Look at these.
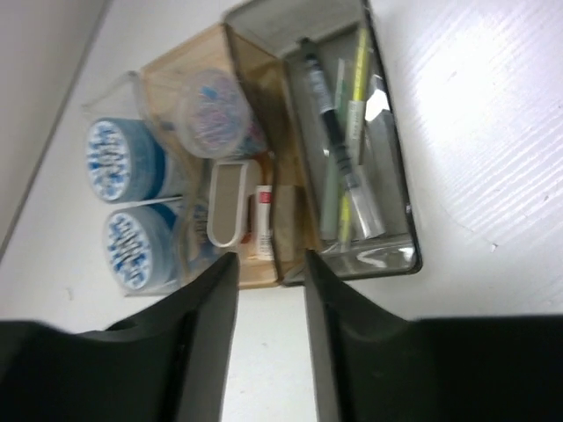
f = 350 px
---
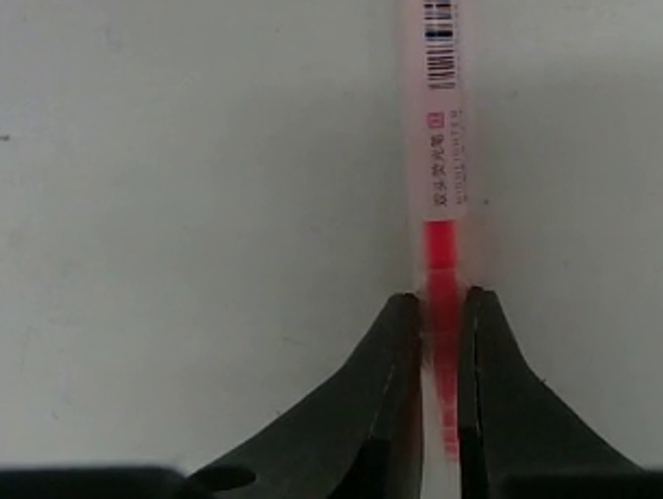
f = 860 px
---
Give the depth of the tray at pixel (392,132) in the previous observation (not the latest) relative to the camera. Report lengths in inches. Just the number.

8.8

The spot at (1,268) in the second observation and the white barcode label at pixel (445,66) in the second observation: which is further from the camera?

spot at (1,268) in the second observation

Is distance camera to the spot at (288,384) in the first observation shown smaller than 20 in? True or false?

True

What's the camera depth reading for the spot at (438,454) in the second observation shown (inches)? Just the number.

3.2

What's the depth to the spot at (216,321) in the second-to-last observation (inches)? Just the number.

4.1

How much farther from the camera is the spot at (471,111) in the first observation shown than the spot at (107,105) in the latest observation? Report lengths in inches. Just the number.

1.3

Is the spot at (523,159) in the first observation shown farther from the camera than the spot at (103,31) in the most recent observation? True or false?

True

